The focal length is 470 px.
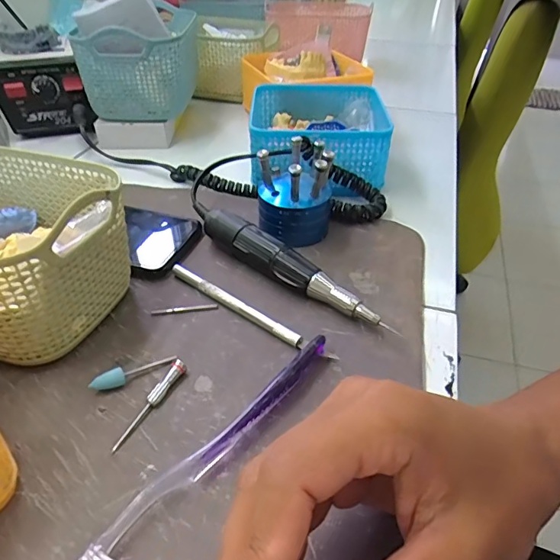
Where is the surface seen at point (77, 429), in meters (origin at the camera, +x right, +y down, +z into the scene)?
(-0.107, 0.078, 0.248)

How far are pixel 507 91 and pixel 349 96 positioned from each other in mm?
470

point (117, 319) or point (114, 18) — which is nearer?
point (117, 319)

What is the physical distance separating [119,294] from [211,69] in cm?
43.0

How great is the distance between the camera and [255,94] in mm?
492

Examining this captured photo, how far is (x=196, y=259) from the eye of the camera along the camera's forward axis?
14.45 inches

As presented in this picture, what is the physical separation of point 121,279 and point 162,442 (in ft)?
0.380

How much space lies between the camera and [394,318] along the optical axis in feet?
1.027

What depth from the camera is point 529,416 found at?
20.3 centimetres

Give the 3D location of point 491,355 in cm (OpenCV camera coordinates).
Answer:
(69.8, 25.0, 155.3)

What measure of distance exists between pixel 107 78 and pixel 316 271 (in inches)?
12.68

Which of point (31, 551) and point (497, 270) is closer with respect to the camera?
point (31, 551)

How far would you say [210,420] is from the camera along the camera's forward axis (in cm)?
25.1

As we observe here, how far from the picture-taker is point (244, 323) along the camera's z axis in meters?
0.310

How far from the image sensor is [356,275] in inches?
13.85

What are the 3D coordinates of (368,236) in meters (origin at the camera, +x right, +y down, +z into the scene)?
(0.073, -0.036, 0.392)

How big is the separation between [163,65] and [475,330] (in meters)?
1.375

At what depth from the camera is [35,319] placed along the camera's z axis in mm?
250

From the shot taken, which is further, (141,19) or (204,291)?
(141,19)

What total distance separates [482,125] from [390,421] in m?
0.886

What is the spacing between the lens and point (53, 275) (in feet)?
0.805

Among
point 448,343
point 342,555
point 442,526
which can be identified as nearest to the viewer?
point 442,526

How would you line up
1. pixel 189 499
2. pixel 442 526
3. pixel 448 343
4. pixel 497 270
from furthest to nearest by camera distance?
pixel 497 270, pixel 448 343, pixel 189 499, pixel 442 526
